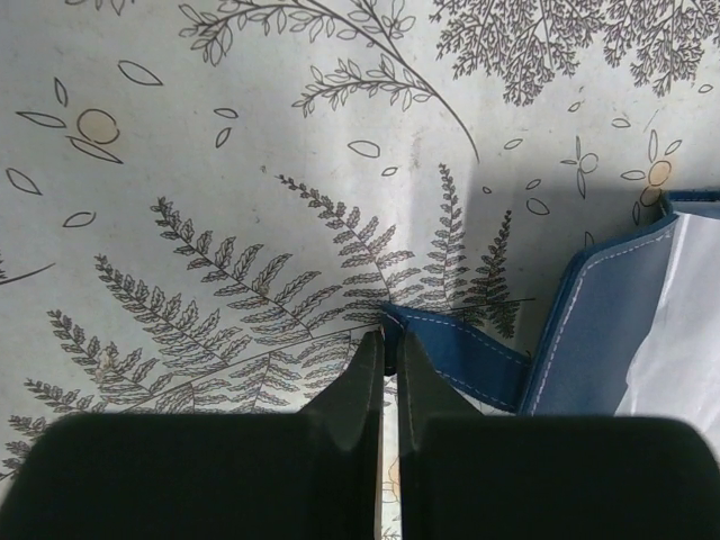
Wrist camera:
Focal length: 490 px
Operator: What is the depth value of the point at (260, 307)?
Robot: 13.5 cm
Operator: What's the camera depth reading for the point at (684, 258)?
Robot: 14.8 cm
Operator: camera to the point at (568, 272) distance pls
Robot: 12.4 cm
